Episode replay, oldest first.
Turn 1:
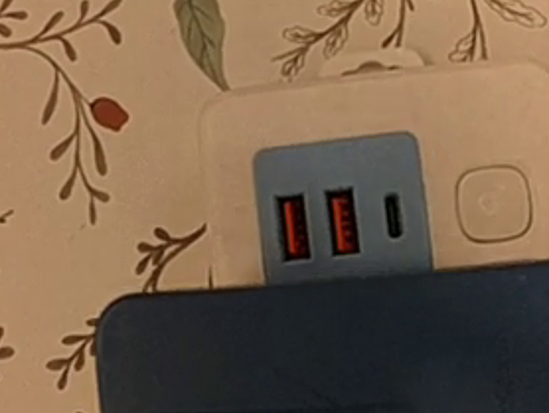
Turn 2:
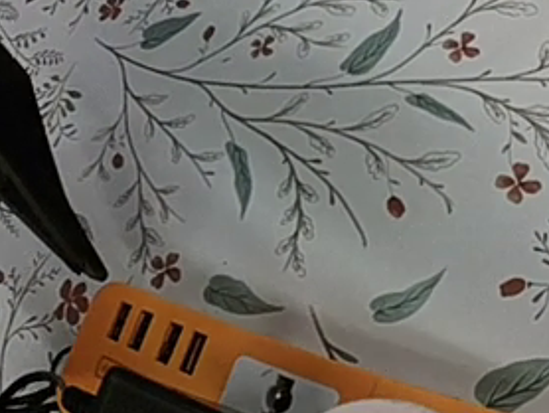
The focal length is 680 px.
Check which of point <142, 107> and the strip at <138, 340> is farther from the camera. Point <142, 107>.
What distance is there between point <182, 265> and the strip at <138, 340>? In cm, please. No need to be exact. About 5 centimeters.
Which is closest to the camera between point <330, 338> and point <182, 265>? Point <330, 338>.
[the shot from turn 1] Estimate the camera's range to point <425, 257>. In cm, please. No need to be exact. About 13 centimeters.
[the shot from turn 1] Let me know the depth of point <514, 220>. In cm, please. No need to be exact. About 13 centimeters.
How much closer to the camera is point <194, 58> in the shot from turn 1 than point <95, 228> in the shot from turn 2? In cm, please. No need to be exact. 11 centimeters.
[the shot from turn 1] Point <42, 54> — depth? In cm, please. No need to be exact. About 18 centimeters.
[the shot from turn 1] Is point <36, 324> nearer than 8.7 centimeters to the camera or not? No.
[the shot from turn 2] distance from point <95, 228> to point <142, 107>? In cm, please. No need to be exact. About 6 centimeters.
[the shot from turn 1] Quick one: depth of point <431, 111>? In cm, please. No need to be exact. About 13 centimeters.
